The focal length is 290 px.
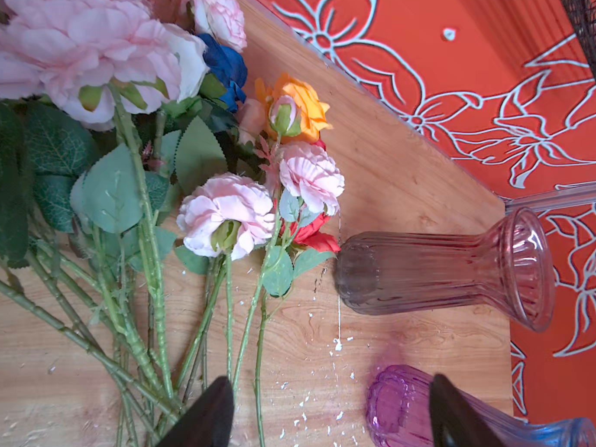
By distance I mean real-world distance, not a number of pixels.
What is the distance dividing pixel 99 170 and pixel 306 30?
1.128 ft

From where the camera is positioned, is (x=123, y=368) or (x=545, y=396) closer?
(x=123, y=368)

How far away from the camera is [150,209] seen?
0.698 feet

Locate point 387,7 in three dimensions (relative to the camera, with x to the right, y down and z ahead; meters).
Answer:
(0.117, -0.260, 0.365)

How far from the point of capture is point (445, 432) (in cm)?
7.8

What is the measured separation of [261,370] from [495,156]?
61.6 centimetres

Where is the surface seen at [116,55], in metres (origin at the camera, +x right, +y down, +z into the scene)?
(-0.092, -0.080, 0.161)

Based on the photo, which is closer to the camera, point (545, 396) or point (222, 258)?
point (222, 258)

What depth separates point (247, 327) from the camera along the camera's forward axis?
308 mm

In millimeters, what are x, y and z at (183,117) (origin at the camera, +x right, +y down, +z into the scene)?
(-94, -83, 258)

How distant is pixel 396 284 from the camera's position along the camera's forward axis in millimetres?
299

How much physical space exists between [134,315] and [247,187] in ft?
0.457

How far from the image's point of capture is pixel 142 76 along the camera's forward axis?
17.4 cm

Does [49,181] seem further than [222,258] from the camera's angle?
No

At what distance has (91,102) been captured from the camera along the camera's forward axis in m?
0.188

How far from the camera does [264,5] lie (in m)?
0.396

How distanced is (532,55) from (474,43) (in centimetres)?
8.5

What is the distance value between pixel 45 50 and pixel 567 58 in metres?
0.559

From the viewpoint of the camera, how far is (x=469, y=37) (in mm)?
374

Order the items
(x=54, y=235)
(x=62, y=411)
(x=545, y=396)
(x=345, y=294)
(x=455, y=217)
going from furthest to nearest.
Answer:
(x=545, y=396)
(x=455, y=217)
(x=345, y=294)
(x=62, y=411)
(x=54, y=235)

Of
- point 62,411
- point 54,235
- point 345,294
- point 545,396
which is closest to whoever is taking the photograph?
point 54,235

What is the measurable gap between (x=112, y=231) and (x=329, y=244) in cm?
18.8

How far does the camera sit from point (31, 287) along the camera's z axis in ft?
0.756
